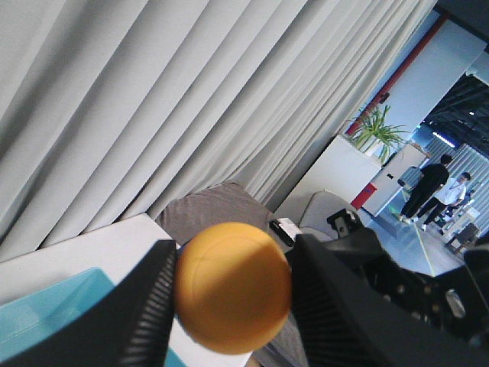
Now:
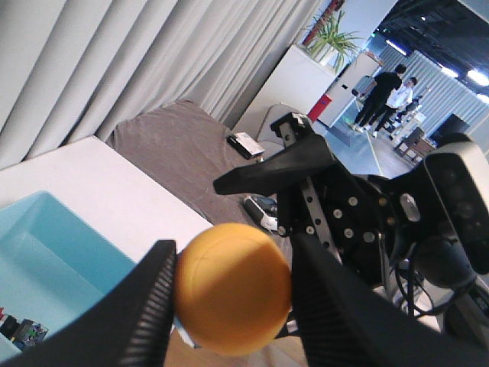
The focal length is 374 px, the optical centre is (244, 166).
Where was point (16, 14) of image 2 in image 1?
[100, 111]
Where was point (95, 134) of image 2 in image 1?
[146, 211]
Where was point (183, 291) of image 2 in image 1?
moved
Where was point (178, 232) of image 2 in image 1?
hidden
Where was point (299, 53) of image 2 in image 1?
[345, 143]
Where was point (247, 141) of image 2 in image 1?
[289, 226]
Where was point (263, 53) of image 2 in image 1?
[309, 141]
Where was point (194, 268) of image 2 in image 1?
moved
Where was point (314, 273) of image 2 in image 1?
on the gripper
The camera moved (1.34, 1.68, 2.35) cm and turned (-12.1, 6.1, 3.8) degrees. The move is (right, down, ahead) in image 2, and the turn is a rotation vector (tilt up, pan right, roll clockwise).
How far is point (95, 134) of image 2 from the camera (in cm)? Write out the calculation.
Same point in image 1: (146, 211)
Lens distortion: small
Without the rotation = (146, 211) rotated by (12.1, -6.1, -3.8) degrees = (103, 140)
Parallax in x = 103 − 95 = 8 px, too small to triangulate
Depth ≈ 108.5 cm
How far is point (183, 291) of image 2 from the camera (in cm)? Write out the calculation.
Same point in image 1: it moved, so can't triangulate
Depth ≈ 10.4 cm
